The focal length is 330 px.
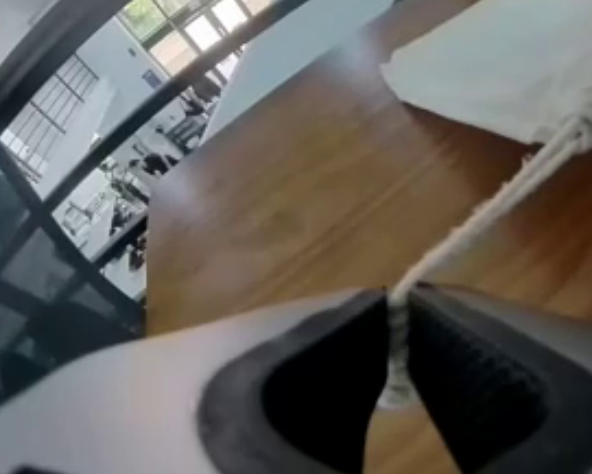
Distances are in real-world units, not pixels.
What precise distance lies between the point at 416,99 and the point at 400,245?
0.142m

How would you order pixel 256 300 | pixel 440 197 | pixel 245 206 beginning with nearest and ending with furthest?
1. pixel 440 197
2. pixel 256 300
3. pixel 245 206

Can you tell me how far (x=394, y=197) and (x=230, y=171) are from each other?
22.1cm

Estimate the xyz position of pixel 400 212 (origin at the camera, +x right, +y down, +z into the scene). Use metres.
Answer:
(0.076, -0.016, 0.238)

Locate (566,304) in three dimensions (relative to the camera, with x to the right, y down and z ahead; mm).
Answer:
(143, 49, 149)

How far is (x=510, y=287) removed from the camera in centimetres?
17.2

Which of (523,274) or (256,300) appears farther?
(256,300)

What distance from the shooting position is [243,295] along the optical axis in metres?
0.305

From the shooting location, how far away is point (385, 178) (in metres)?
0.259

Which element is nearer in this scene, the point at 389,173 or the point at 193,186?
the point at 389,173

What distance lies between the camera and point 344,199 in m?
0.277

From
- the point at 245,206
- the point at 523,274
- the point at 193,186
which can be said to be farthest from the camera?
the point at 193,186

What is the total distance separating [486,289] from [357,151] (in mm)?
166

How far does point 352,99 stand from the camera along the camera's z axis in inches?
12.82

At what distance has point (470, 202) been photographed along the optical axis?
20.6cm

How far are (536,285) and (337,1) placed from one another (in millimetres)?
2165

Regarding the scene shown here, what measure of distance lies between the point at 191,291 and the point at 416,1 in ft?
1.486

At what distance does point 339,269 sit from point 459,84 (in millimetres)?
189

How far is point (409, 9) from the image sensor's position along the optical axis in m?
0.348

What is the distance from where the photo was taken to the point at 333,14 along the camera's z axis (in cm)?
178.2

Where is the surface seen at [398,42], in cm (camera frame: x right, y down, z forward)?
(11.3, -22.5, 32.6)

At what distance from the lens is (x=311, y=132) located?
342 millimetres

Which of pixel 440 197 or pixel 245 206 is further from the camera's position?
pixel 245 206
